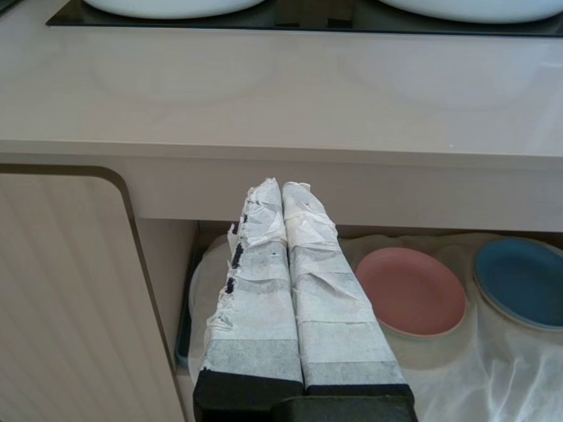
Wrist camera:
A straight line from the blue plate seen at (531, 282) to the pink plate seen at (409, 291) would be 232 millimetres long.
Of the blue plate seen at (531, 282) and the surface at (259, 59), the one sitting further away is the blue plate seen at (531, 282).
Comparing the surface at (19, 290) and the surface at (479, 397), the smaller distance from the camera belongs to the surface at (19, 290).
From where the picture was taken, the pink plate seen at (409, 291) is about 776 millimetres away.
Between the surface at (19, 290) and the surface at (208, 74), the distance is 364 millimetres.
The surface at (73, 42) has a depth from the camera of 506 millimetres.
